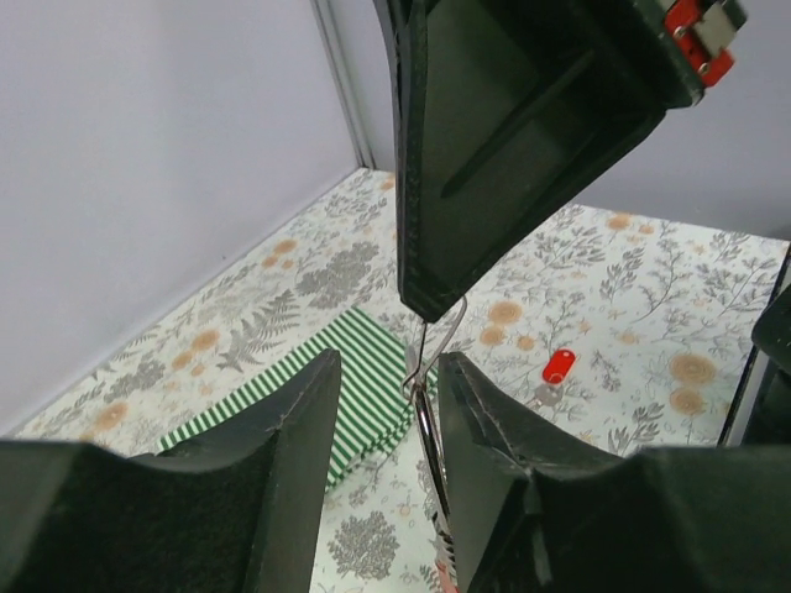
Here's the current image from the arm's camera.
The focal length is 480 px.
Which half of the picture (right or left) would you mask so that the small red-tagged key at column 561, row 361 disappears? right
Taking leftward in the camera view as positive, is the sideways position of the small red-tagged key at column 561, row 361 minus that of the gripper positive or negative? negative
